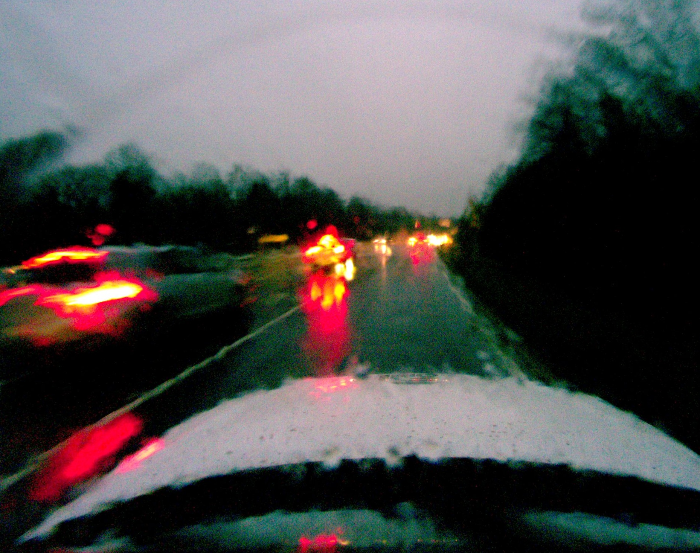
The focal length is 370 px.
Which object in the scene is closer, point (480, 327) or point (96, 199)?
point (480, 327)

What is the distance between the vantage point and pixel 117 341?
16.2 feet

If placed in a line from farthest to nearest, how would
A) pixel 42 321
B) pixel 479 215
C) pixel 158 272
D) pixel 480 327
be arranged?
pixel 479 215 > pixel 480 327 > pixel 158 272 > pixel 42 321

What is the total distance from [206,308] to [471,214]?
1518 cm

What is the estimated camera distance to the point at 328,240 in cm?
1810

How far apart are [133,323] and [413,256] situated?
37.3 metres

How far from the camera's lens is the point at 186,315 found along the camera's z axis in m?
6.28

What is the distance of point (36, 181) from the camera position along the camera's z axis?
48.0 meters

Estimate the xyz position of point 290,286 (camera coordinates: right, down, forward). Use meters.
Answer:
(-5.13, 0.77, 34.38)

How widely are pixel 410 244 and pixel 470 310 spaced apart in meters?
34.4

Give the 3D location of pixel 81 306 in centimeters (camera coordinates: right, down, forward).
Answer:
(-300, 31, 472)

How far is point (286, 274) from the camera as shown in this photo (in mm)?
34350

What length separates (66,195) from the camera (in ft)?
187

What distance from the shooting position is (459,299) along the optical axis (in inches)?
348

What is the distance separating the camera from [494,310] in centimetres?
750

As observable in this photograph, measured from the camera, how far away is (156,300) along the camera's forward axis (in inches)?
218

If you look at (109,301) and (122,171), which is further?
(122,171)

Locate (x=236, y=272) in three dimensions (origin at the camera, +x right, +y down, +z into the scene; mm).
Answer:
(-2243, -111, 7857)

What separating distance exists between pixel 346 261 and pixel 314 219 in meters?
43.7

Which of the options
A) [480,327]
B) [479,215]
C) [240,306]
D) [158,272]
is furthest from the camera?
[479,215]

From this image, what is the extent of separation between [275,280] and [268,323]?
91.8ft

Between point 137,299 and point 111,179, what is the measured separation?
52.5 m
